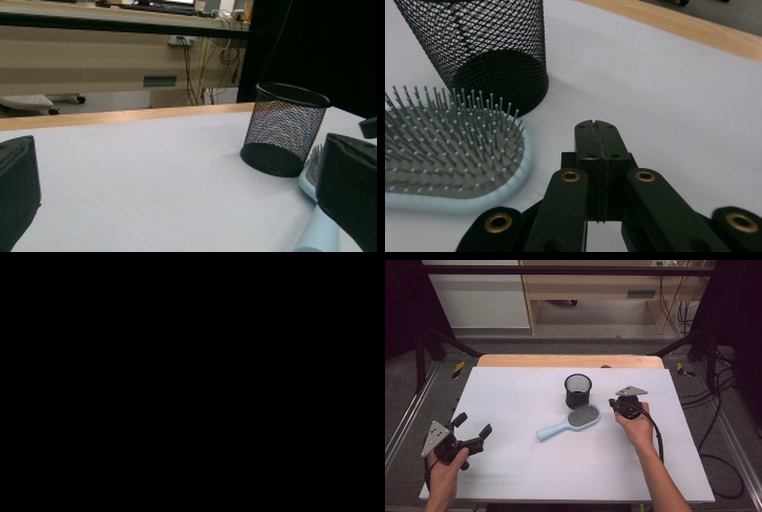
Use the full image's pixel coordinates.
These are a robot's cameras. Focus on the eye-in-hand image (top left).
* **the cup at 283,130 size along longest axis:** 5 in
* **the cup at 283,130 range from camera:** 14 in
